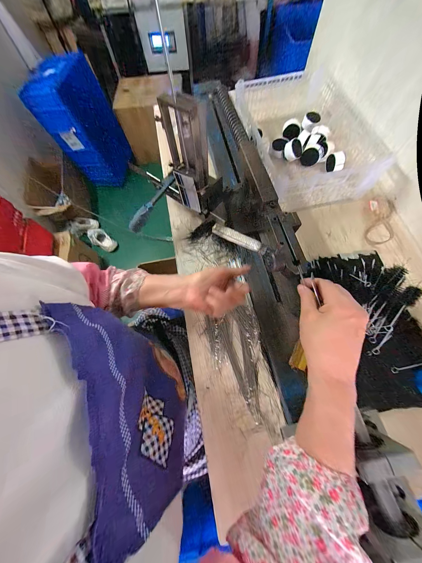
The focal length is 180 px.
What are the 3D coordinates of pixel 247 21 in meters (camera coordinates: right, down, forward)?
(0.219, -1.568, 1.111)

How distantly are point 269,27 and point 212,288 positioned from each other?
6.519 ft

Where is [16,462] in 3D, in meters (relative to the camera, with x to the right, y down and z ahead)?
(-0.124, 0.115, 0.117)

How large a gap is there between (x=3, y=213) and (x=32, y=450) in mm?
1130

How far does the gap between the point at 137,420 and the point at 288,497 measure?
16.9 cm

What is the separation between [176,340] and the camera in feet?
1.420

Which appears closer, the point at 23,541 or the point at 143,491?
the point at 23,541

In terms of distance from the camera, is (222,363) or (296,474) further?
(222,363)

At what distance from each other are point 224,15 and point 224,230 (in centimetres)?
173.0

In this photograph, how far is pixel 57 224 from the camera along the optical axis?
1251 mm

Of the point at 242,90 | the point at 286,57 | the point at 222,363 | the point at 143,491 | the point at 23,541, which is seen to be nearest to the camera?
the point at 23,541

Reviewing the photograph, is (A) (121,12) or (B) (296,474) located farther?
(A) (121,12)

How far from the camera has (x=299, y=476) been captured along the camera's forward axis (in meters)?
0.174

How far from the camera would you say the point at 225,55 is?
4.601ft

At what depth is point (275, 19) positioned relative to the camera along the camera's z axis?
117.6cm

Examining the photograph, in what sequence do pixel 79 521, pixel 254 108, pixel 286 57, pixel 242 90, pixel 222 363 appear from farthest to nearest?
pixel 286 57
pixel 254 108
pixel 242 90
pixel 222 363
pixel 79 521

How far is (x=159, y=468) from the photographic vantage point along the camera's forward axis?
196 millimetres

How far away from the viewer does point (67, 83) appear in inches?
40.56

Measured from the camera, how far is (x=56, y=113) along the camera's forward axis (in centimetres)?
107.9

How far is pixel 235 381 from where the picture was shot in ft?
1.243

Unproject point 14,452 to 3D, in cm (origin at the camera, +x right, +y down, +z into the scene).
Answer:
(-12.7, 11.0, 11.9)

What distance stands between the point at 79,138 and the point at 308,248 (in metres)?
1.550

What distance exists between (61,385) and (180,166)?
1.282 ft
